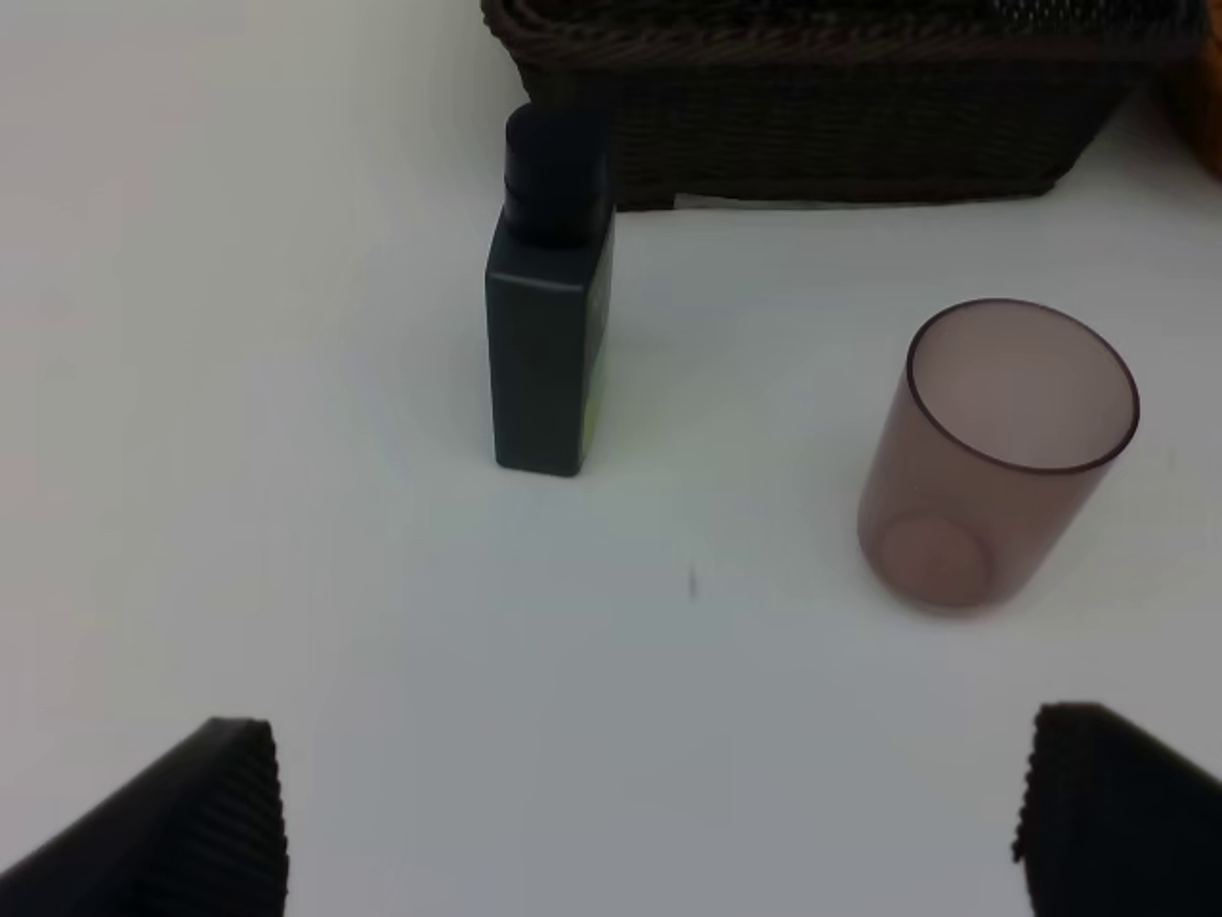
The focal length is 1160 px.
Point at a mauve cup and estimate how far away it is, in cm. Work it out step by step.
Position in the image: (1016, 409)
Endpoints: (954, 604), (1048, 309)
Size in pixels = sqrt((1048 - 954)^2 + (604 - 309)^2) = 310 px
Real size: about 10.4 cm
Distance from the camera = focal length * real size / size in pixels = 1160 * 10.4 / 310 = 38.9 cm
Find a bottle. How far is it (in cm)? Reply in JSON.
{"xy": [548, 258], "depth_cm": 36.8}
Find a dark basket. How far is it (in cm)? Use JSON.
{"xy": [745, 100], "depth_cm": 48.6}
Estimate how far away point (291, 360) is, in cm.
48.4
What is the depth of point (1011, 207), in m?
0.558
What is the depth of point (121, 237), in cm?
52.7
